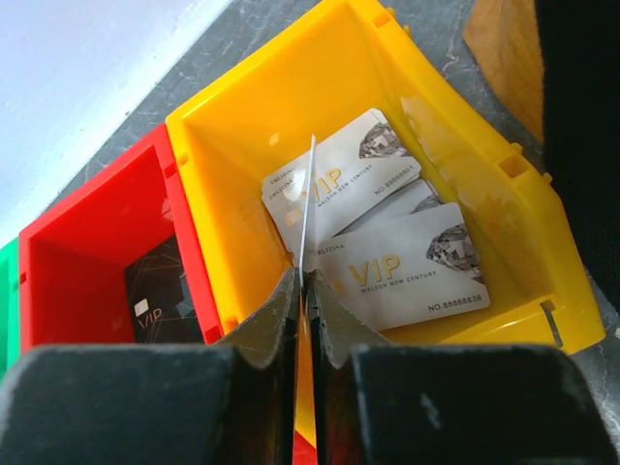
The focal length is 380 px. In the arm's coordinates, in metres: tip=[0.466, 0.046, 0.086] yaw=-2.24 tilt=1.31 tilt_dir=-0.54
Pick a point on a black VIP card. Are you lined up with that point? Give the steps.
Black VIP card: at (160, 295)
Going straight down, the gripper lands at: (352, 305)
Gap right in the image ≈ -0.132 m
Gap up in the image ≈ 0.019 m
Image right, in the arm's axes = (cos(yaw), sin(yaw)) = (cos(-2.24), sin(-2.24)) = (-0.620, -0.784)
Image up, in the arm's axes = (-sin(yaw), cos(yaw)) = (0.784, -0.620)
Move = gap right * image right + gap up * image up = -0.132 * (-0.620, -0.784) + 0.019 * (0.784, -0.620) = (0.097, 0.092) m
Goal = tip + move = (0.466, 0.046) + (0.097, 0.092) = (0.563, 0.138) m
Length of the move = sqrt(0.097^2 + 0.092^2) = 0.134 m
Lined up (within 0.02 m)? 0.134 >= 0.02, so no
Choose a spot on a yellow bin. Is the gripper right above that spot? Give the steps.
Yellow bin: at (228, 184)
Going straight down, the gripper lands at: (352, 305)
Gap right in the image ≈ -0.048 m
Gap up in the image ≈ 0.060 m
Image right, in the arm's axes = (cos(yaw), sin(yaw)) = (cos(-2.24), sin(-2.24)) = (-0.620, -0.784)
Image up, in the arm's axes = (-sin(yaw), cos(yaw)) = (0.784, -0.620)
Move = gap right * image right + gap up * image up = -0.048 * (-0.620, -0.784) + 0.060 * (0.784, -0.620) = (0.077, 0.000) m
Goal = tip + move = (0.466, 0.046) + (0.077, 0.000) = (0.543, 0.046) m
Length of the move = sqrt(0.077^2 + 0.000^2) = 0.077 m
Lined up (within 0.02 m)? 0.077 >= 0.02, so no
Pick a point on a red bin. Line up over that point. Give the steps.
Red bin: at (86, 232)
Going straight down, the gripper lands at: (352, 305)
Gap right in the image ≈ -0.155 m
Gap up in the image ≈ 0.052 m
Image right, in the arm's axes = (cos(yaw), sin(yaw)) = (cos(-2.24), sin(-2.24)) = (-0.620, -0.784)
Image up, in the arm's axes = (-sin(yaw), cos(yaw)) = (0.784, -0.620)
Move = gap right * image right + gap up * image up = -0.155 * (-0.620, -0.784) + 0.052 * (0.784, -0.620) = (0.137, 0.089) m
Goal = tip + move = (0.466, 0.046) + (0.137, 0.089) = (0.603, 0.135) m
Length of the move = sqrt(0.137^2 + 0.089^2) = 0.163 m
Lined up already (within 0.02 m)? 0.163 >= 0.02, so no
